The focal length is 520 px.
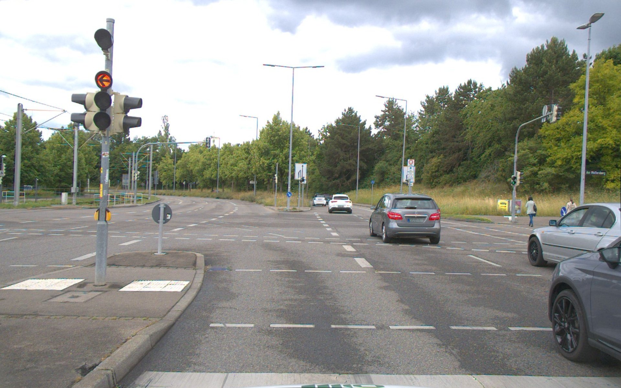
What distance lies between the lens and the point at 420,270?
10.5m

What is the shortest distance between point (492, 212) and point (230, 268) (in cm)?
3189

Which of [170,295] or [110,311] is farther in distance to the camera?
[170,295]

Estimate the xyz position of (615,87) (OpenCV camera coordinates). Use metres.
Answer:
(27.22, -9.00, 47.50)

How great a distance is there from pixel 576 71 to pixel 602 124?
7.60 m

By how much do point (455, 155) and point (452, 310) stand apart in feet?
215

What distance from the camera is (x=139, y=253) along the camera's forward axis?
11.1 meters

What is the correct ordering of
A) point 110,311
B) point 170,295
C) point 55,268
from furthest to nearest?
point 55,268 → point 170,295 → point 110,311

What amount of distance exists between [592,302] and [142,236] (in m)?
14.7

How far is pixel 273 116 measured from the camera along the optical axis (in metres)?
62.8

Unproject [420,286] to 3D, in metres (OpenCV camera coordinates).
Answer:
(1.73, 1.50, 8.59)

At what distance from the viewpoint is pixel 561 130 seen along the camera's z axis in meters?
49.4

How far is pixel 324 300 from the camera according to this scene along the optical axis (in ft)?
24.2

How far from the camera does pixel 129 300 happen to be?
6960 millimetres

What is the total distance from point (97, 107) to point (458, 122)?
66.8 metres

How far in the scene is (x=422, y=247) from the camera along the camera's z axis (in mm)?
15163

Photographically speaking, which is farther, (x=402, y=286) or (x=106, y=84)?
(x=402, y=286)

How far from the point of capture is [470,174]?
68839 mm

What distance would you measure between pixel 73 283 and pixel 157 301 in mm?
1993

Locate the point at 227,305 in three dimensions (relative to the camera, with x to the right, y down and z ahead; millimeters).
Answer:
(-1201, 1486, 7088)

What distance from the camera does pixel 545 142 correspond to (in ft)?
167

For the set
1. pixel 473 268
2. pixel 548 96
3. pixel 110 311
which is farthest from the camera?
pixel 548 96

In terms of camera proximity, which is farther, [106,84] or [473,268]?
[473,268]
